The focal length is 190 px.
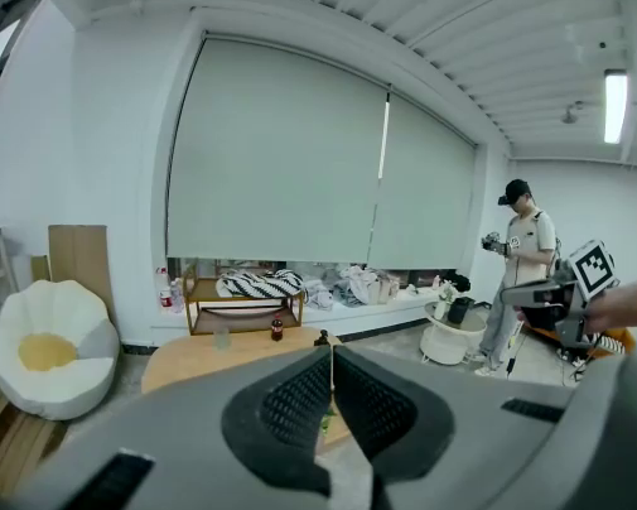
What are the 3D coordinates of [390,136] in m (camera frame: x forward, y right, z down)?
(1.612, 0.689, -1.162)

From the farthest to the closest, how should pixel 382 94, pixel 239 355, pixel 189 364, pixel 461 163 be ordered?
pixel 461 163 → pixel 382 94 → pixel 239 355 → pixel 189 364

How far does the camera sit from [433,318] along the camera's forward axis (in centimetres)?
140.2

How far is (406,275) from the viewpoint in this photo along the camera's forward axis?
2.199m

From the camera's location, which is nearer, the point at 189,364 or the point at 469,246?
the point at 189,364

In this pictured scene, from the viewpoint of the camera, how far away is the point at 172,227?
4.005 ft

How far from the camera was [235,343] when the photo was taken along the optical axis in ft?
3.062

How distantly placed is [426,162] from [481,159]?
1.207 meters

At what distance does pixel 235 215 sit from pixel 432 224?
6.867 feet

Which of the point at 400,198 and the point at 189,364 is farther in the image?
the point at 400,198

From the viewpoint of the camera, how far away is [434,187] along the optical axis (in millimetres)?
1939

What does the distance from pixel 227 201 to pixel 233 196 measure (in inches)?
2.32

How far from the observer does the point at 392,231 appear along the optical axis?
186.5cm

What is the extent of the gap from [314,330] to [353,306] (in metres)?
0.626

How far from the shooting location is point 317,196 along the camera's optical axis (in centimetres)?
152.7

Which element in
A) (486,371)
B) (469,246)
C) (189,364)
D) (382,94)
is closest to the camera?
(189,364)

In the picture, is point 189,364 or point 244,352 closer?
point 189,364

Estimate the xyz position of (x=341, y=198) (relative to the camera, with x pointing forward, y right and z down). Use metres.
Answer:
(1.600, 0.193, -0.487)

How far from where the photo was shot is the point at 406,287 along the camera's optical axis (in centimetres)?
224.9

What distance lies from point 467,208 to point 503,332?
6.037ft

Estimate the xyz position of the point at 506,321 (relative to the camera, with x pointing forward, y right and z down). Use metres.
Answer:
(1.123, 1.556, 0.562)

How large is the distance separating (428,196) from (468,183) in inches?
37.83

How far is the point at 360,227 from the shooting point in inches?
68.06
